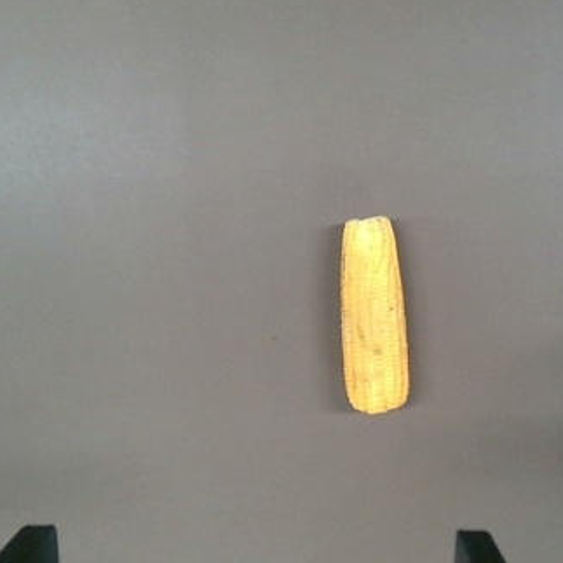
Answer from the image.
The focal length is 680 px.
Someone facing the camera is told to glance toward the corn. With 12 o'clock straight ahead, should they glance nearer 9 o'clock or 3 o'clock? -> 9 o'clock
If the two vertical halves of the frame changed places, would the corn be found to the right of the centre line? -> No
